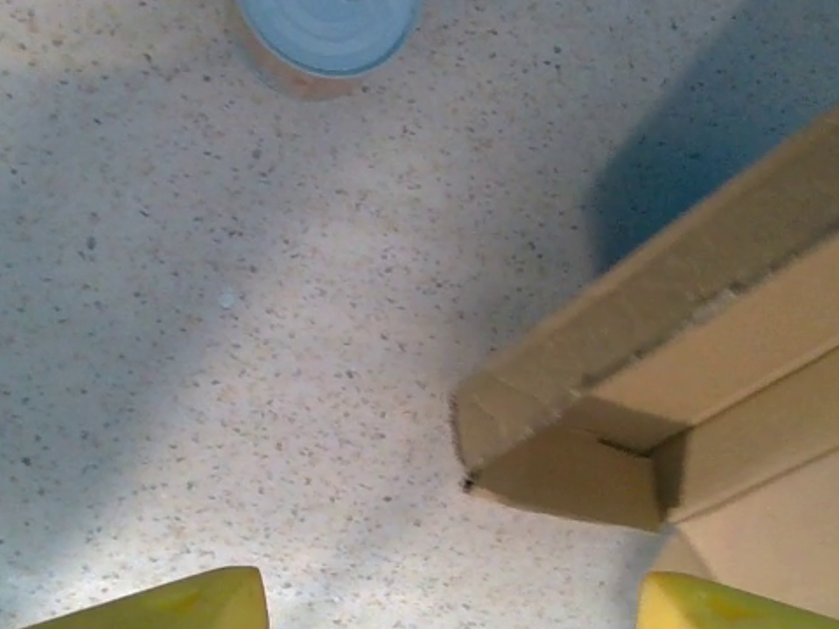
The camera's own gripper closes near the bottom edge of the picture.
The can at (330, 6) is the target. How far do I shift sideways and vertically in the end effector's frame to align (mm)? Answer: left by 50, up by 74
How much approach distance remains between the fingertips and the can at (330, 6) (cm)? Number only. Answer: 23.3
